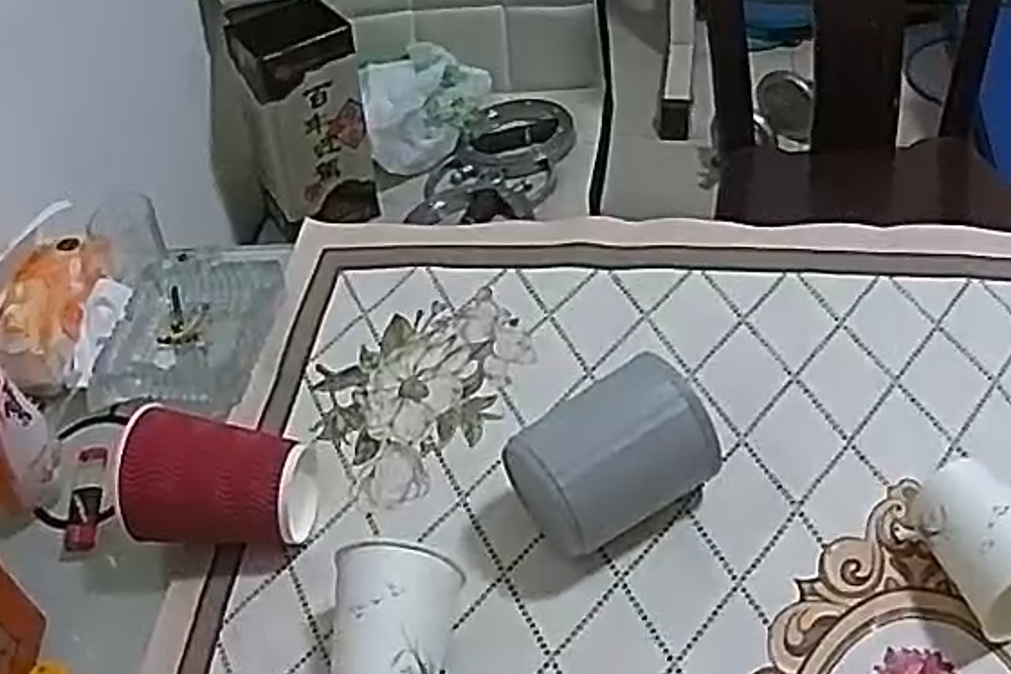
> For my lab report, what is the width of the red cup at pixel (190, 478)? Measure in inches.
2.8 in
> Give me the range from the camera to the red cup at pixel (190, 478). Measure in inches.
24.4 in
